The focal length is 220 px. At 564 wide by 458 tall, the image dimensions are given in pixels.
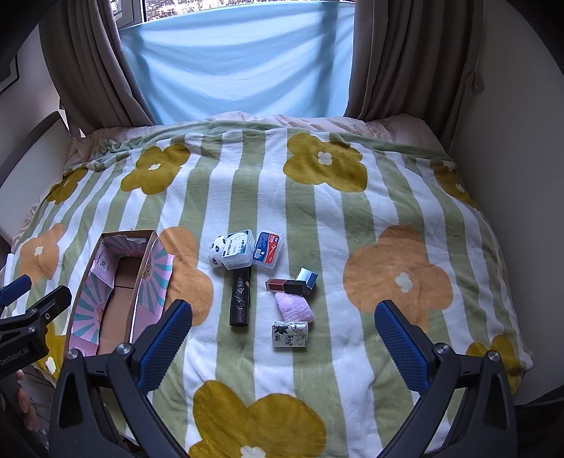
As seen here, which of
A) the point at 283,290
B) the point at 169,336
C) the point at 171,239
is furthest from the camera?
the point at 171,239

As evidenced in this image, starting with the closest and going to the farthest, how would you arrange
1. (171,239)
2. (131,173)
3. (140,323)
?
(140,323) < (171,239) < (131,173)

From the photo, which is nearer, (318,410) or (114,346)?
(318,410)

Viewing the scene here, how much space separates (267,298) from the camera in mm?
423

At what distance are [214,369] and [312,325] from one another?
0.667ft

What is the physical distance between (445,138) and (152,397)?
1.390m

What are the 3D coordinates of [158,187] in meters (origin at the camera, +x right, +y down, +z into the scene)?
(-0.370, -0.158, 0.554)

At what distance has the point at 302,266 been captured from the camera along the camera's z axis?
46.2 centimetres

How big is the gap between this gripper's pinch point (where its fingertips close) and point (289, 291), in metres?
0.282

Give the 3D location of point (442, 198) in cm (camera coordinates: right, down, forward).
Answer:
(44.6, -11.7, 47.1)

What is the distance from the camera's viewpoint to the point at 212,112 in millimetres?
945

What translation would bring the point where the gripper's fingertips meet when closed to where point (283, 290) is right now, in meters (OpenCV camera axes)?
(0.002, 0.059, 0.280)

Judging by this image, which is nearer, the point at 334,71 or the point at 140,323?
the point at 140,323

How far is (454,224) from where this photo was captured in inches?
17.15

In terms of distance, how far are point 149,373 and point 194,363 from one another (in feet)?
1.104

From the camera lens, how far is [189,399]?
0.931 ft

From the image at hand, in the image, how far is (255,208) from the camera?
1.725 feet

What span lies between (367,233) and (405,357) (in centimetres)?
43.9

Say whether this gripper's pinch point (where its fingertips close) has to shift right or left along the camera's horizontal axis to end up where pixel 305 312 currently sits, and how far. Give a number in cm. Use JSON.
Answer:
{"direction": "right", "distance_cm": 4.0}

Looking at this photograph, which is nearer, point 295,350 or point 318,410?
point 318,410

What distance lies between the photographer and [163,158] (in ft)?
2.107

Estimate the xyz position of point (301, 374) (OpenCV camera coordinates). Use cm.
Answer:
(3.4, 23.3, 32.3)

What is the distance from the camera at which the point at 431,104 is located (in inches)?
26.54

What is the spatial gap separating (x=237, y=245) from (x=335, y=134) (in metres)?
0.510

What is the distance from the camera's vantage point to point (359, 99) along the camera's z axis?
719 mm

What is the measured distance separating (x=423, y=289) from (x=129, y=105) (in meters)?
1.341

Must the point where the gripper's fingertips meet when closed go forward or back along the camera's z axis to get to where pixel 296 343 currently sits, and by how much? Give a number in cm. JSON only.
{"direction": "forward", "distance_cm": 22.2}
